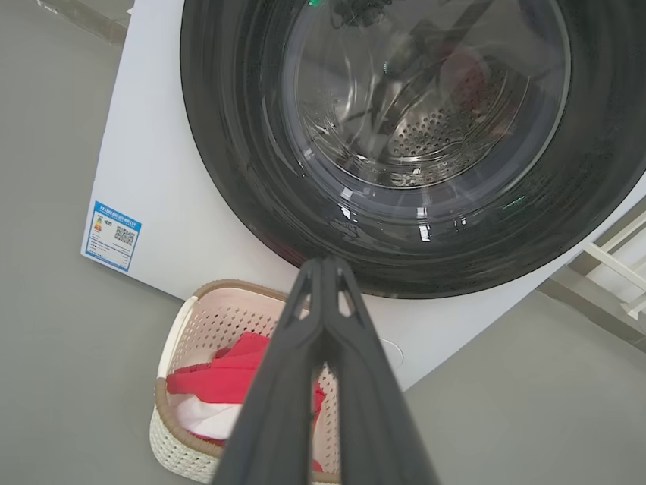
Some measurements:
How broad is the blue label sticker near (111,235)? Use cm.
6.6 cm.

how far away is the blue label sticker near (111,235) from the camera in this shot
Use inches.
18.9 in.

